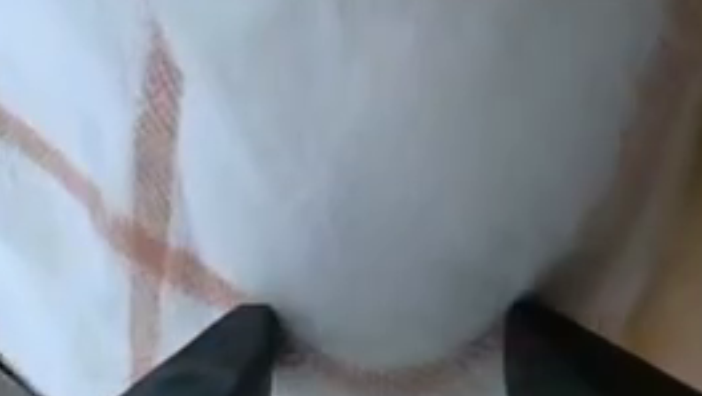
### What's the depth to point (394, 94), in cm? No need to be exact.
10 cm

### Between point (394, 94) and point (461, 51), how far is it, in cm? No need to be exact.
1 cm

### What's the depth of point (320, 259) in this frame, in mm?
115 mm

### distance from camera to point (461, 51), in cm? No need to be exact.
10 cm

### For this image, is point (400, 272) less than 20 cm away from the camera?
yes

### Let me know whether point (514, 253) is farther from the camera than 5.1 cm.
yes

